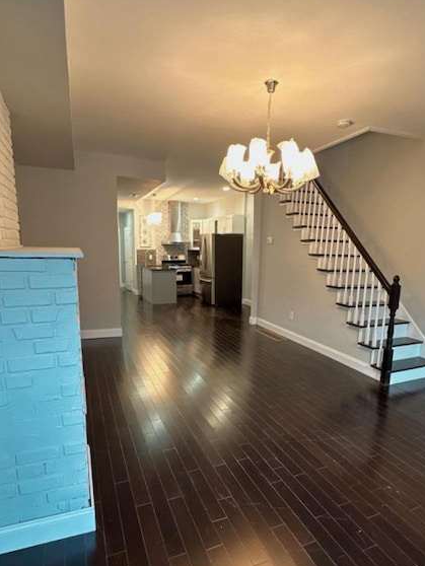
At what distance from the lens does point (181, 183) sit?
7.52 m

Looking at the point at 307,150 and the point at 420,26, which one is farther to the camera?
the point at 307,150

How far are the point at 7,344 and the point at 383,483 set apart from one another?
2.33 m

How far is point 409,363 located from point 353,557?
9.72ft

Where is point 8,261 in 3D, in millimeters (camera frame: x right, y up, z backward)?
(-883, 85, -1552)

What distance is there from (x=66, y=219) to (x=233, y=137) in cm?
274

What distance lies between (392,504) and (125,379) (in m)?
2.78

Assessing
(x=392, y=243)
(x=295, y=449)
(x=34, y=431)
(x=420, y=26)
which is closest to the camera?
(x=34, y=431)

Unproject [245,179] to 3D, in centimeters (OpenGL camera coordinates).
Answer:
(29, 85, -293)

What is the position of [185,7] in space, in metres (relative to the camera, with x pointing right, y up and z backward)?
(-0.14, 1.51, -2.03)

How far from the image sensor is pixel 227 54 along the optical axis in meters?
2.48

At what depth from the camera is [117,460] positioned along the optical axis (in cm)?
234

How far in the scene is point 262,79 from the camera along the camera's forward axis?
280 cm

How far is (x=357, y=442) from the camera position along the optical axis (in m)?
2.56

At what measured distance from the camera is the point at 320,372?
13.3ft

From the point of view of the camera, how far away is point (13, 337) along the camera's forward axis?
1.58 metres

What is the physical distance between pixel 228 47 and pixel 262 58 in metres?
0.25

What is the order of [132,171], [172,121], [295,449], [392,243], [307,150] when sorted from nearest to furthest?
1. [295,449]
2. [307,150]
3. [172,121]
4. [392,243]
5. [132,171]

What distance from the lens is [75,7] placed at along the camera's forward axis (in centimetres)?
204

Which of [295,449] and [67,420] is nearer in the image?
[67,420]

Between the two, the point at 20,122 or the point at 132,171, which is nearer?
the point at 20,122

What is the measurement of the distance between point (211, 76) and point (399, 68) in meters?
1.37

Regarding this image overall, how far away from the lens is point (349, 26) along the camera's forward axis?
6.96ft
